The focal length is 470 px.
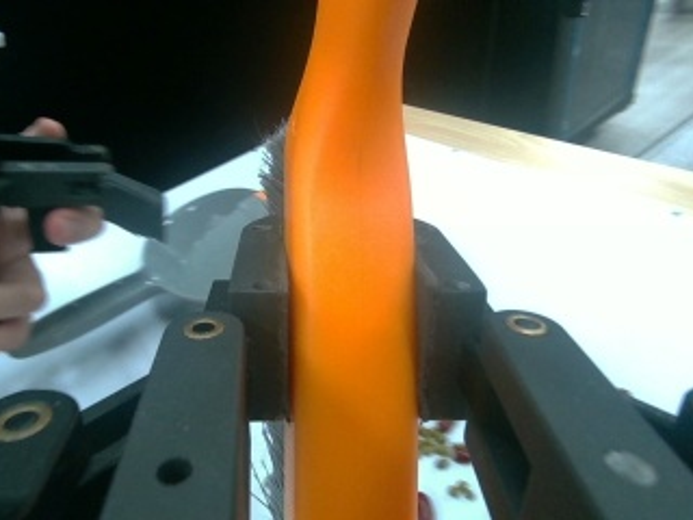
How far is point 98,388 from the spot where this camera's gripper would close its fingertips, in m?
0.251

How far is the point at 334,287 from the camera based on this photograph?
79mm

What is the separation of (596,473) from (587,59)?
1.727 m

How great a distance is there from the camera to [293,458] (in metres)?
0.084

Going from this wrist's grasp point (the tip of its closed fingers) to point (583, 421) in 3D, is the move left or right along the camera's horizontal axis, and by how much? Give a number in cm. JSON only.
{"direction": "right", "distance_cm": 2.8}

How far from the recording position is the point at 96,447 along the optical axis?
0.203 feet

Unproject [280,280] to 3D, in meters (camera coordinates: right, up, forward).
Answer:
(-0.011, -0.003, 0.079)

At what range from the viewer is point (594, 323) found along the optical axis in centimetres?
29.5

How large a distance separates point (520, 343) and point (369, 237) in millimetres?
28

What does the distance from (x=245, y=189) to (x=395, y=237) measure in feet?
1.322

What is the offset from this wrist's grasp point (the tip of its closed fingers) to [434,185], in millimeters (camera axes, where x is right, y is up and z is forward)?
(82, 76, 333)

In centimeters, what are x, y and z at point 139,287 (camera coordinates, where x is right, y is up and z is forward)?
(-14.9, -2.0, 32.7)

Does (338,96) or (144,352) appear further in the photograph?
(144,352)

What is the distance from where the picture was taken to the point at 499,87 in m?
1.416

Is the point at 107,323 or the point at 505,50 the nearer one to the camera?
the point at 107,323

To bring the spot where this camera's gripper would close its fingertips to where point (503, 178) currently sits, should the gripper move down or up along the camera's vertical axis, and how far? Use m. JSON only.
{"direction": "up", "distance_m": 0.080}

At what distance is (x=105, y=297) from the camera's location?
1.043 feet

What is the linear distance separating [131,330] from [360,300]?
0.986 feet

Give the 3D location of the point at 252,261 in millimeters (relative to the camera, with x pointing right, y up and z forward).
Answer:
(-18, 0, 86)

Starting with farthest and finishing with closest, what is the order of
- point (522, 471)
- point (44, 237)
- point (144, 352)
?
point (144, 352) → point (44, 237) → point (522, 471)

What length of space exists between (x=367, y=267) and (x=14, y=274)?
0.216 meters

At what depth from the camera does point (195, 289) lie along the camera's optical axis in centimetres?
36.7

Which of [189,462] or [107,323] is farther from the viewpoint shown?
[107,323]

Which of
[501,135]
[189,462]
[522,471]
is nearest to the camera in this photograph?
[189,462]

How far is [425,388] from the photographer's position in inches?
3.29

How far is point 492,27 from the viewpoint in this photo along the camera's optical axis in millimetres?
1322

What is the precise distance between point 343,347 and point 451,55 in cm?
145.3
